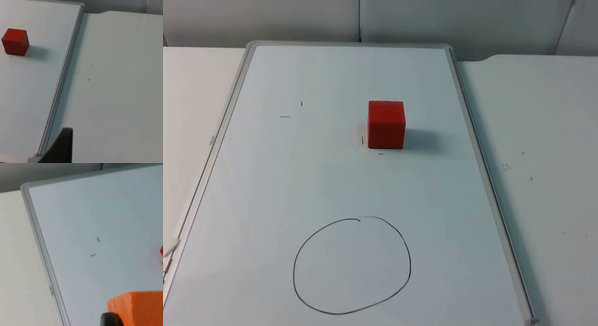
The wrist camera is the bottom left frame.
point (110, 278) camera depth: 501 millimeters
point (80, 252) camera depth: 533 millimeters
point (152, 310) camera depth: 103 millimeters
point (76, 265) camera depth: 514 millimeters
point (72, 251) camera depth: 534 millimeters
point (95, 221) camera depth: 585 millimeters
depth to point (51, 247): 537 millimeters
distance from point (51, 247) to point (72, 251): 42 millimeters
